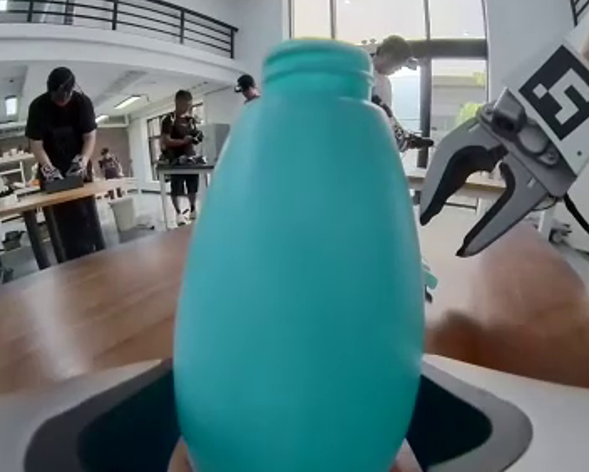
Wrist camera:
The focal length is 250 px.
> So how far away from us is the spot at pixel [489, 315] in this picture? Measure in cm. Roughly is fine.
18 cm.
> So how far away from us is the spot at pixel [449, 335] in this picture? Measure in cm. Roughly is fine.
16 cm.
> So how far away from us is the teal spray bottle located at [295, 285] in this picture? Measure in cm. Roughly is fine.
7 cm.
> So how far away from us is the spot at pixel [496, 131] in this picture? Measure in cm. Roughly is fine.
18 cm.
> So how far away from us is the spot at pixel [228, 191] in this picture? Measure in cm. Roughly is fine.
7 cm.
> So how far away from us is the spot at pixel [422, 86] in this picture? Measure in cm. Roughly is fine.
347 cm.
